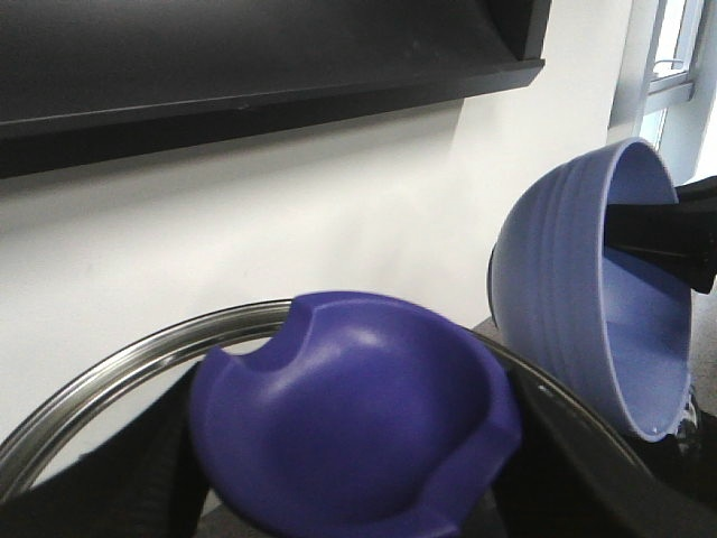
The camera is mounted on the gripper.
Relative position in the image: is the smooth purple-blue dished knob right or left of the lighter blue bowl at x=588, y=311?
left

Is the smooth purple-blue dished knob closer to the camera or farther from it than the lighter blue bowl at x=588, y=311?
closer

